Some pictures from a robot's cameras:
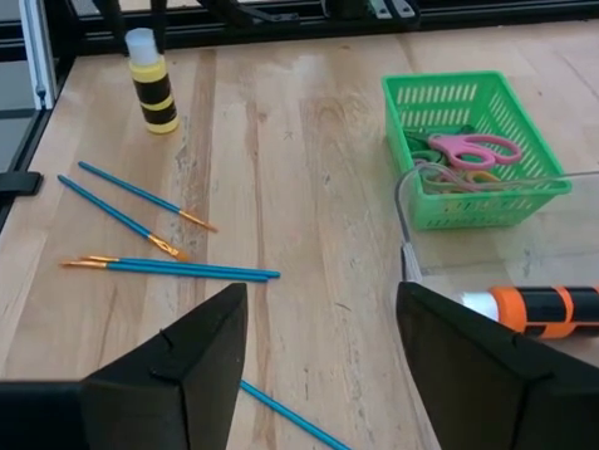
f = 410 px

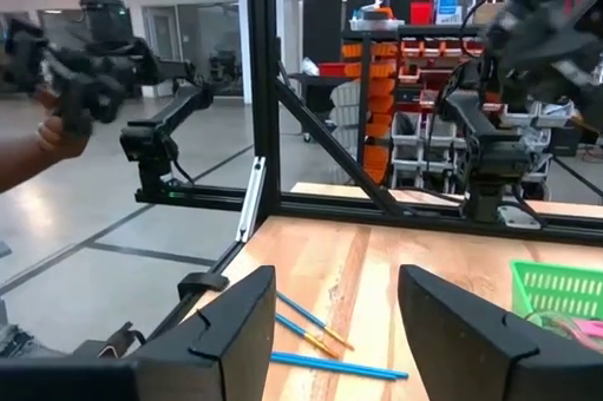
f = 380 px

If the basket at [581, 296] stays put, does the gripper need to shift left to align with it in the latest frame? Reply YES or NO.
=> NO
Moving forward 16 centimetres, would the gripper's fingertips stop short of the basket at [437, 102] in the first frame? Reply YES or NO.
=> YES
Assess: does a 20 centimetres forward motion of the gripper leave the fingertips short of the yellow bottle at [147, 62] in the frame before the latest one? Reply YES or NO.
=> YES
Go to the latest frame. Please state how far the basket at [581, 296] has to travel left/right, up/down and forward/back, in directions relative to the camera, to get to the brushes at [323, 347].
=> 28.5 centimetres to the left, 4.5 centimetres down, 2.8 centimetres back
